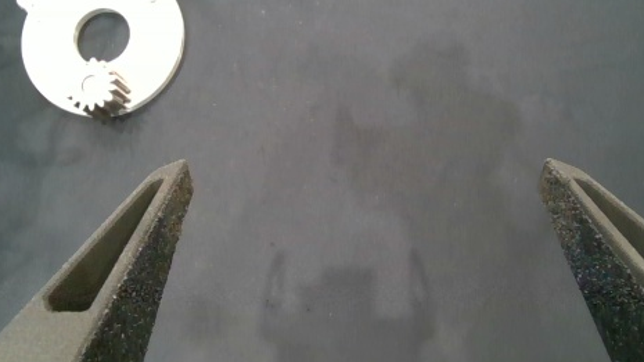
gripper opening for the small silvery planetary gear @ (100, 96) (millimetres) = 38
